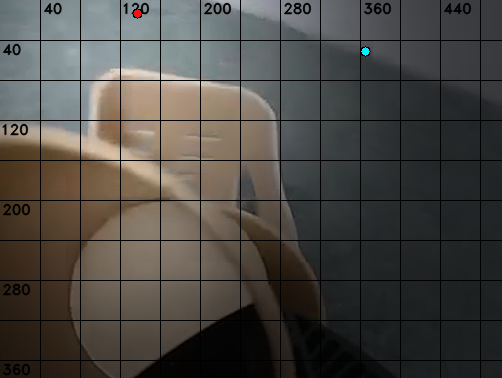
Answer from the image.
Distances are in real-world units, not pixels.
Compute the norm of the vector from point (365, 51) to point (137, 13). 0.199 m
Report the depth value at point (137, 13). 0.507 m
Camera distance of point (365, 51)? 0.561 m
